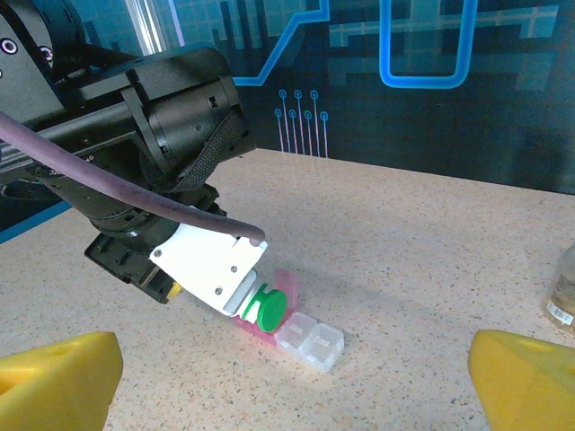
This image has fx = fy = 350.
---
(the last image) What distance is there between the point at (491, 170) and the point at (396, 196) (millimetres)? 151 millimeters.
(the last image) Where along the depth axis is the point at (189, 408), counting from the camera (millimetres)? 309 millimeters.
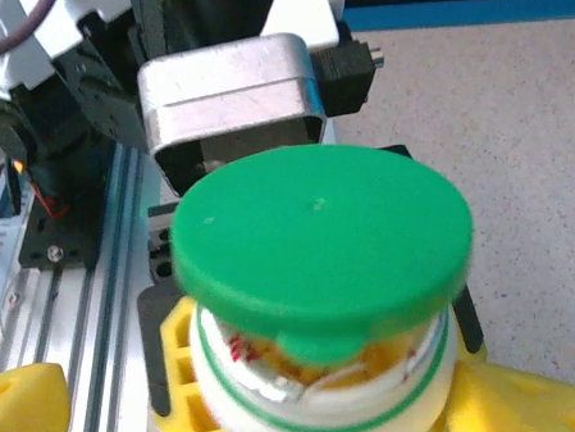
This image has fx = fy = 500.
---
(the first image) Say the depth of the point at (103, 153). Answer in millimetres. 194 millimeters.
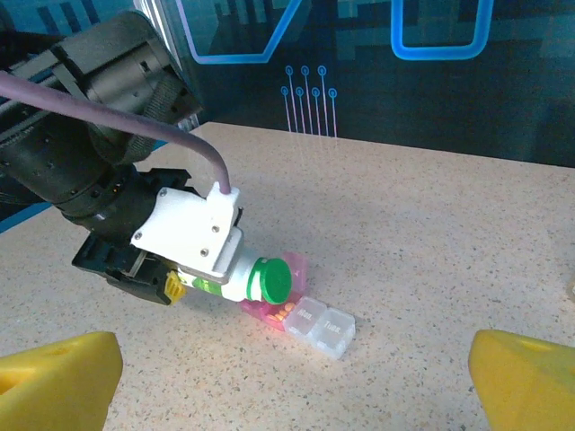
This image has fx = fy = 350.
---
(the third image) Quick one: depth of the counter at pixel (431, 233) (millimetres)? 417 millimeters.
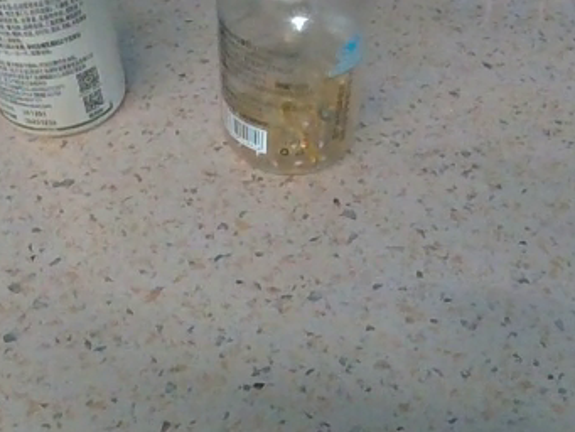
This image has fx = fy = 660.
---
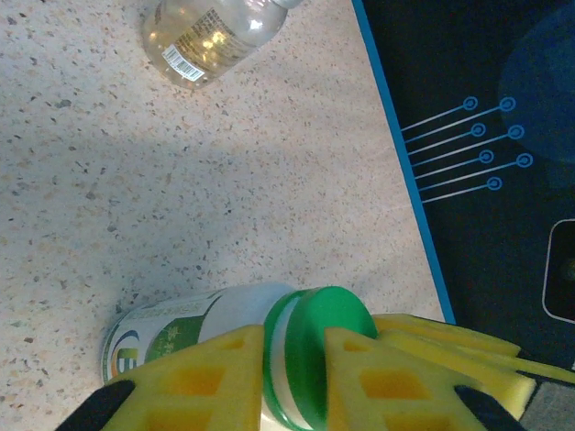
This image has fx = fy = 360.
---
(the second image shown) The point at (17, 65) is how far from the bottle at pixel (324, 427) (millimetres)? 352 millimeters.
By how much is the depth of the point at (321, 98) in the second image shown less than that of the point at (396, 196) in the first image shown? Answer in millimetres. 427 millimeters.
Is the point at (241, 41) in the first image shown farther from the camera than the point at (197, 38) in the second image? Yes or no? Yes.
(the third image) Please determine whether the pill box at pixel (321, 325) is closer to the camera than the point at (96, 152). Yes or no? No.
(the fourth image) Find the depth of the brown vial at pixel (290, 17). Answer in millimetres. 190 millimeters.
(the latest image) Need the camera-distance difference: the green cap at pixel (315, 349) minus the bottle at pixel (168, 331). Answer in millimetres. -33 millimeters.
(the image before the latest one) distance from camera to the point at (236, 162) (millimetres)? 243 millimeters.
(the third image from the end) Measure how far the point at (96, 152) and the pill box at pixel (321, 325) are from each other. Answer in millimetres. 223 millimeters.
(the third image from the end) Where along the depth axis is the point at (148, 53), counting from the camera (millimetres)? 201 millimeters.
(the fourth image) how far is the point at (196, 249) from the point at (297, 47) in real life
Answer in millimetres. 73 millimeters.
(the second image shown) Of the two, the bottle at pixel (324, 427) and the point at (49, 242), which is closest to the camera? The bottle at pixel (324, 427).
